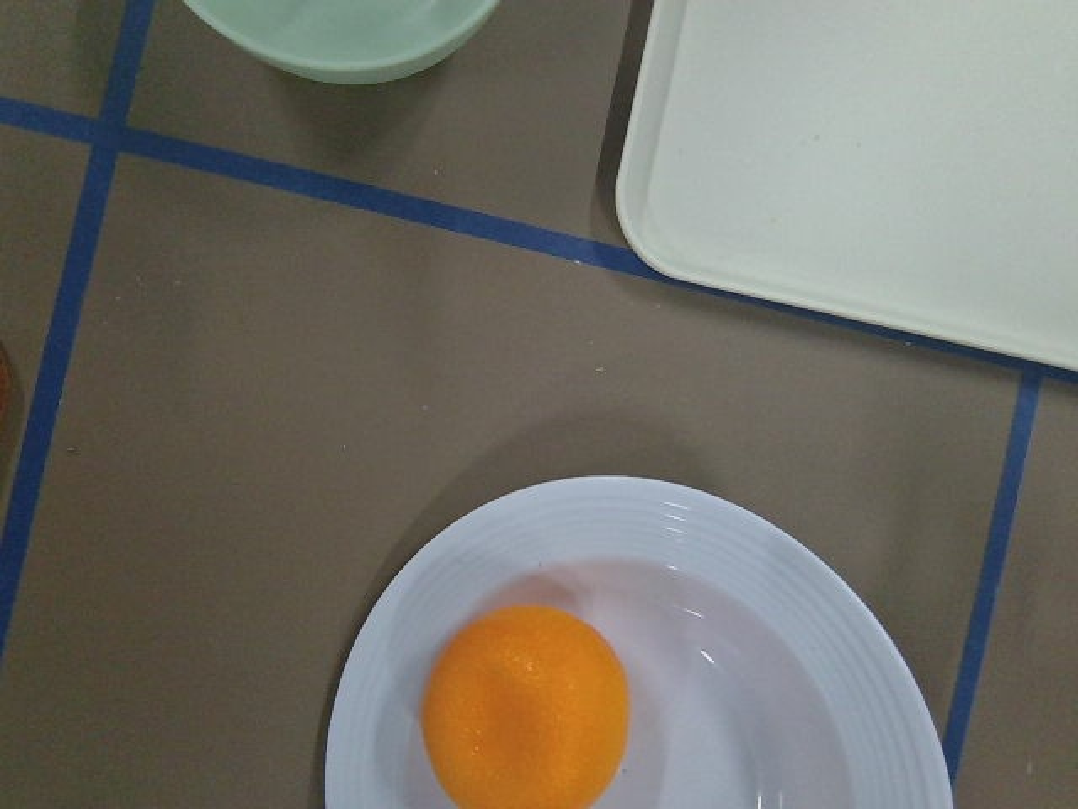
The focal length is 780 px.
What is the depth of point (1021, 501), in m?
0.348
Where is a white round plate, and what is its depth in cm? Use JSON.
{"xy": [777, 700], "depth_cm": 32.8}
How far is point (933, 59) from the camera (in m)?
0.341
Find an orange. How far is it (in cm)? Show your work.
Pixel: (526, 707)
Endpoints: (423, 707), (629, 707)
Apparent size = 629 - 423 = 206 px
Actual size ≈ 8.1 cm
Distance = focal length × actual size / apparent size = 780 × 8.1 / 206 = 30.7 cm
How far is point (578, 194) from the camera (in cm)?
32.6
